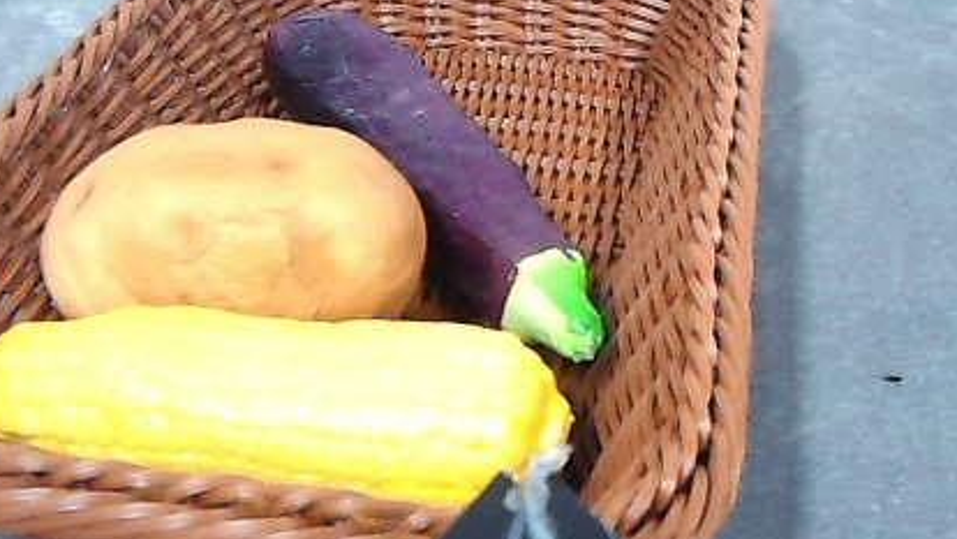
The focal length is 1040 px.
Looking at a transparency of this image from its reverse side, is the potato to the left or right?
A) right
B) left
A) right

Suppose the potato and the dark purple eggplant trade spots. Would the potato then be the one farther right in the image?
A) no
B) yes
B) yes

